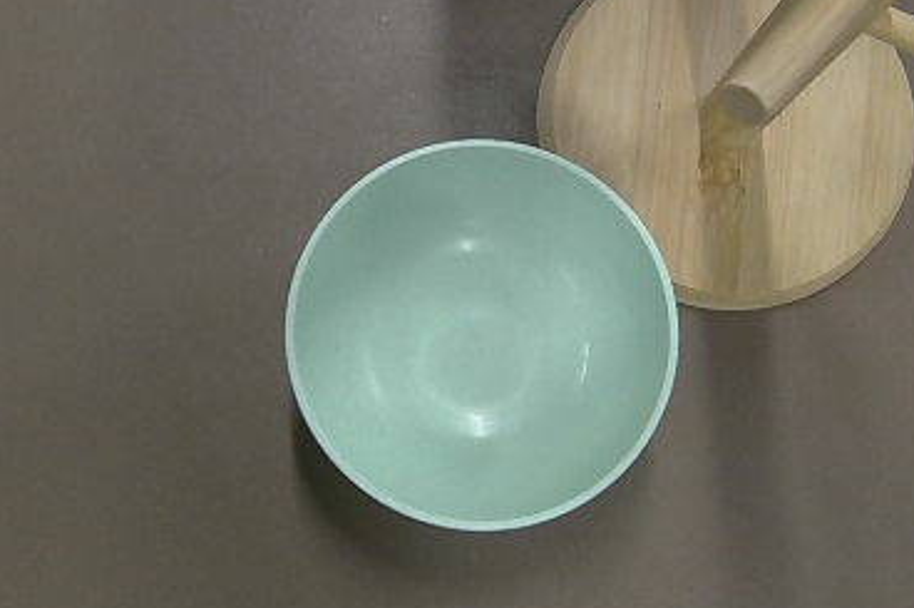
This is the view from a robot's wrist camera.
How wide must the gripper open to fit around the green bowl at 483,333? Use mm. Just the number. 135
